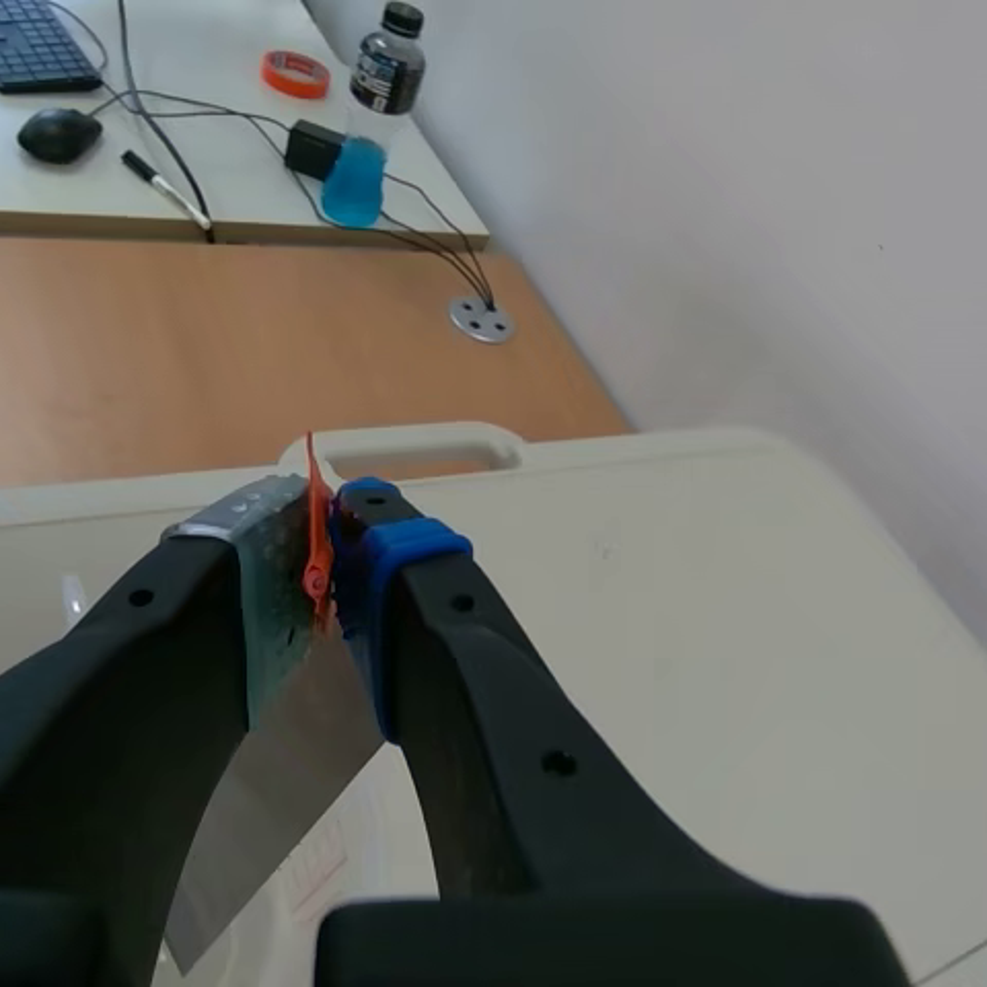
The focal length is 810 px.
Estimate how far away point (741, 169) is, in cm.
67.5
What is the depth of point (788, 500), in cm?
45.1
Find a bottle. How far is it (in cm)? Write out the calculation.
Position in the image: (393, 62)
Endpoints: (350, 106), (401, 122)
Span in the image = sqrt((401 - 350)^2 + (122 - 106)^2) = 53 px
Physical span: about 5.4 cm
Depth = focal length * physical span / span in the image = 810 * 5.4 / 53 = 82.5 cm
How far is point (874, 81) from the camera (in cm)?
56.8
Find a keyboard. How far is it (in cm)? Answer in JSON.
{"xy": [23, 46], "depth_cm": 89.2}
